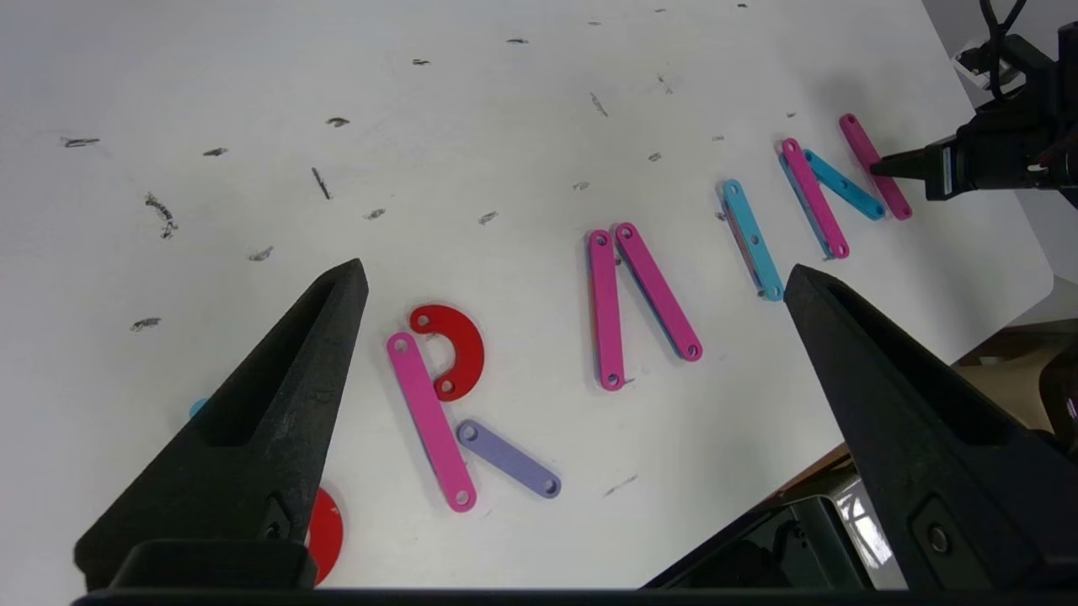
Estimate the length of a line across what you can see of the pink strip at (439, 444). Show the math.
True span ≈ 13.1 cm
Edge pixels: (395, 333), (466, 510)
Apparent span = √((466 − 395)² + (510 − 333)²) = 191 px
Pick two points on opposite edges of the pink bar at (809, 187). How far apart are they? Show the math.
True span ≈ 13.0 cm
Edge pixels: (786, 140), (843, 257)
Apparent span = √((843 − 786)² + (257 − 140)²) = 130 px
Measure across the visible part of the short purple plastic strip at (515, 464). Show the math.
True span ≈ 9.0 cm
Edge pixels: (458, 426), (559, 493)
Apparent span = √((559 − 458)² + (493 − 426)²) = 121 px
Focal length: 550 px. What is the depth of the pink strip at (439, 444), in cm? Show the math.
Depth = focal length × true span ÷ apparent span = 550 × 13.1 ÷ 191 = 37.7 cm
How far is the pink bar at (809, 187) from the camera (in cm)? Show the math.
Depth = focal length × true span ÷ apparent span = 550 × 13.0 ÷ 130 = 55.0 cm
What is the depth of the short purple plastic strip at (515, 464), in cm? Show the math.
Depth = focal length × true span ÷ apparent span = 550 × 9.0 ÷ 121 = 40.9 cm
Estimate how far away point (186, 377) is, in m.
0.34
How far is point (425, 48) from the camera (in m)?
0.44
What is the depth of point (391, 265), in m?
0.40
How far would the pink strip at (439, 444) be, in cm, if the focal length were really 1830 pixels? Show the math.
Depth = focal length × true span ÷ apparent span = 1830 × 13.1 ÷ 191 = 125.5 cm
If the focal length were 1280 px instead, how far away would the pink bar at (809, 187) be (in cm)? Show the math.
Depth = focal length × true span ÷ apparent span = 1280 × 13.0 ÷ 130 = 128.0 cm
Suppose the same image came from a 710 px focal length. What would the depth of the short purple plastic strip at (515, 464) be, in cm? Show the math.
Depth = focal length × true span ÷ apparent span = 710 × 9.0 ÷ 121 = 52.8 cm
